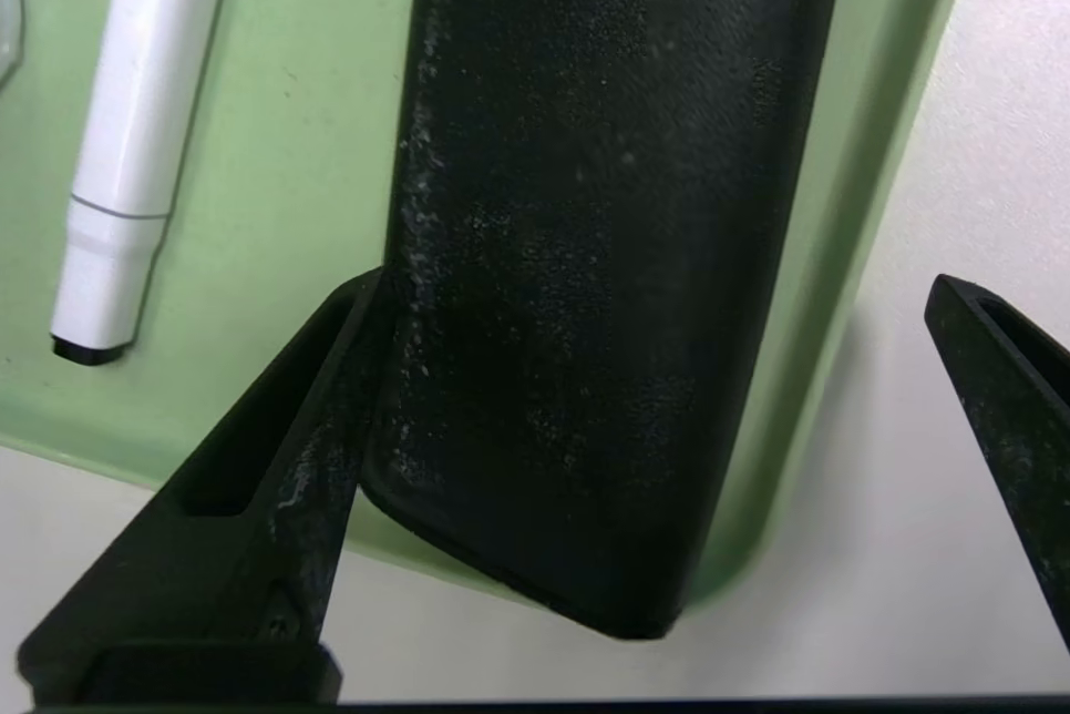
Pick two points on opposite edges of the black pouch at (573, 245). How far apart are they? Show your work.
Real size: about 6.6 cm
Endpoints: (392, 209), (772, 285)
Size in the image = sqrt((772 - 392)^2 + (285 - 209)^2) = 388 px
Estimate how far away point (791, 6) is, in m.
0.108
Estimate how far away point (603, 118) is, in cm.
10.9
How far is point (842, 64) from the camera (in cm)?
13.9
